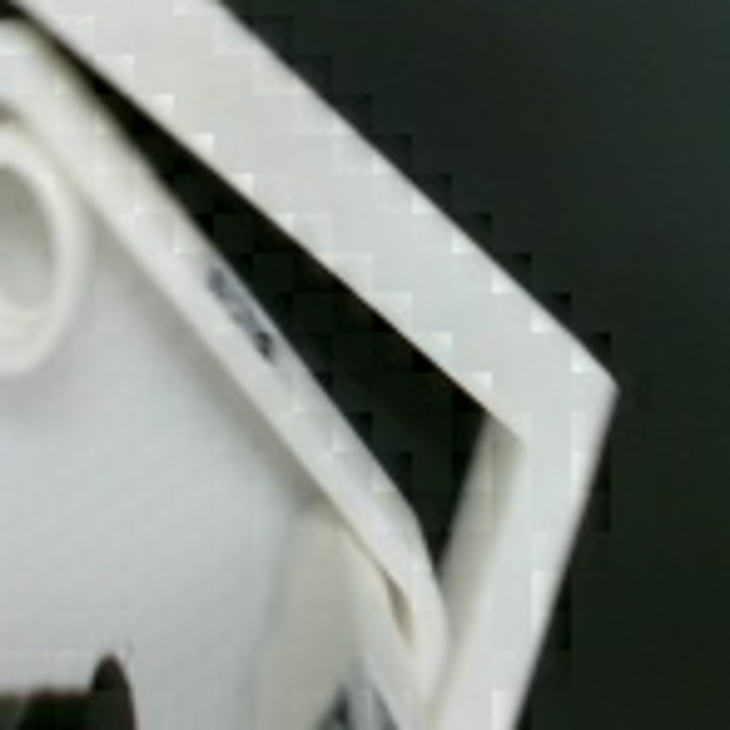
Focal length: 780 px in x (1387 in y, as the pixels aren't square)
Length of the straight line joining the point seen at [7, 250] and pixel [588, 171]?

I'd say 167 millimeters.

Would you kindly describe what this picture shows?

A blurry close-up shows a white angular frame beside a white panel with a raised rim and a ring-shaped part at the left, all against a dark background.

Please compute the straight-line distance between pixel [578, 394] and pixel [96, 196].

I'd say 133 millimeters.

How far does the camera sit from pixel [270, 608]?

Looks like 245 millimeters.

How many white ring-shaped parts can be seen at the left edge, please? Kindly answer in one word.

One

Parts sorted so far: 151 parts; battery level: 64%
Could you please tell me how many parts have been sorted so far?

So far, 151 parts have been sorted.

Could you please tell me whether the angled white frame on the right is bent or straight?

Bent at a corner

